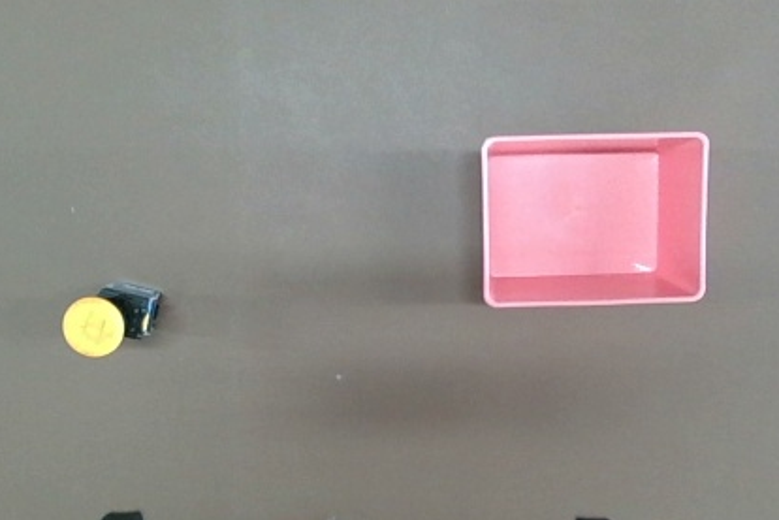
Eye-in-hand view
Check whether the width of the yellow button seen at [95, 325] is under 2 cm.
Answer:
No.
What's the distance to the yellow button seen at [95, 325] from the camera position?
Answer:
About 46.0 cm.
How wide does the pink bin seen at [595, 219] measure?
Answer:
About 15.0 cm.
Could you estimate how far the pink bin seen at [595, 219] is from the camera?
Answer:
About 53.4 cm.
